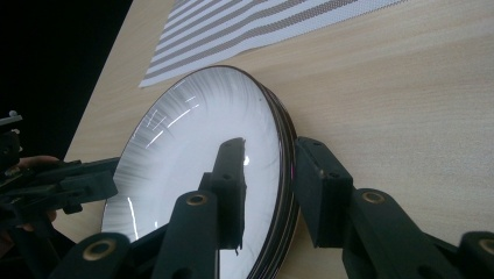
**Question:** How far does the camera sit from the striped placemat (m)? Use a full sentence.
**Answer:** The distance between the camera and the striped placemat comes out to 0.347 metres.

